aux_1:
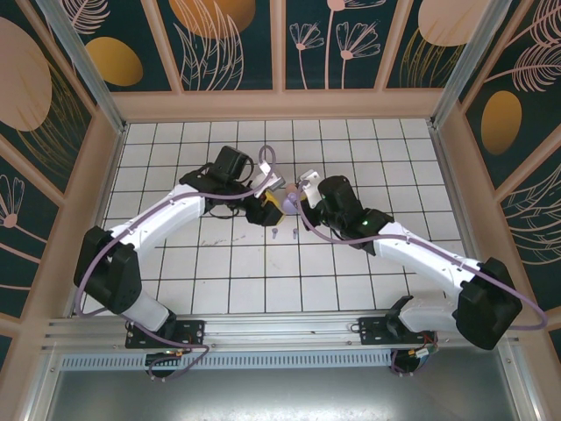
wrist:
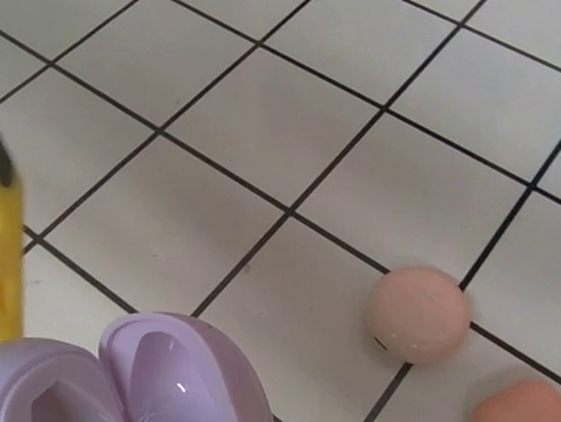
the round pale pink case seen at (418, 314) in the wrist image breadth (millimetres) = 49
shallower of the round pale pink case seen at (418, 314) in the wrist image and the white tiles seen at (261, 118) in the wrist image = round pale pink case
